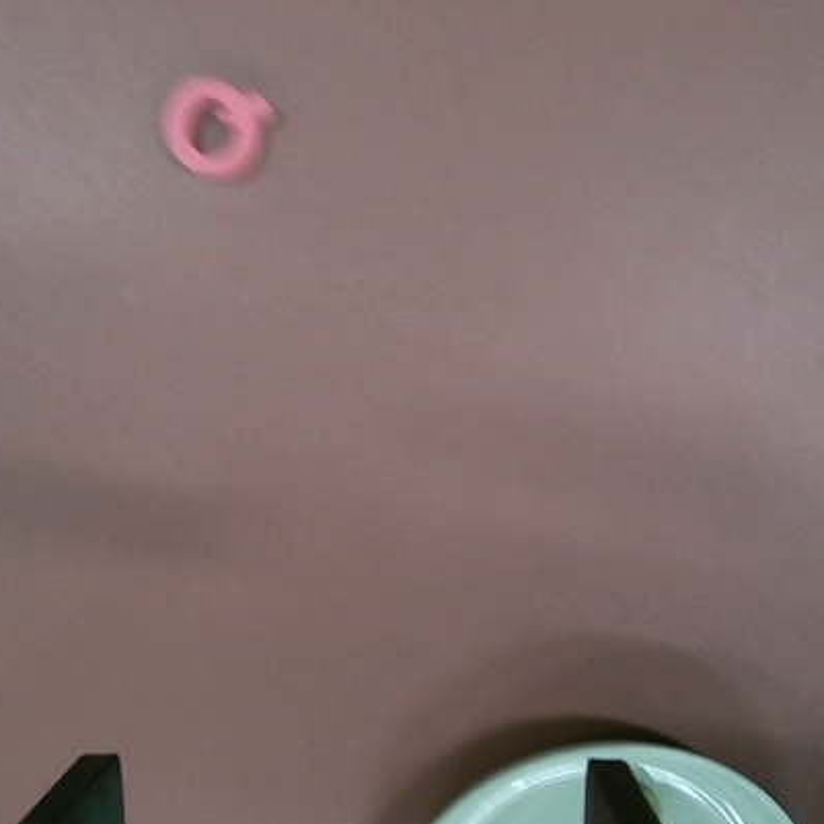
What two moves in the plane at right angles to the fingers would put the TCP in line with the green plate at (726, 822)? Right: 6.4 inches and down: 4.2 inches.
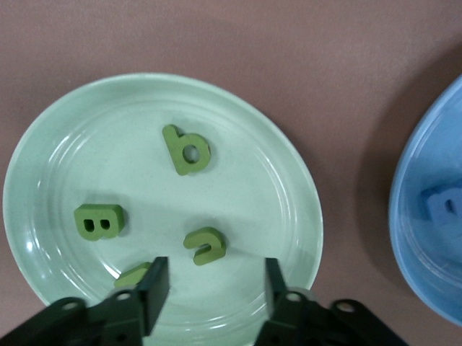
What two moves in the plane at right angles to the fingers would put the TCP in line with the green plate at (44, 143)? Left: 4.0 inches and up: 3.2 inches.
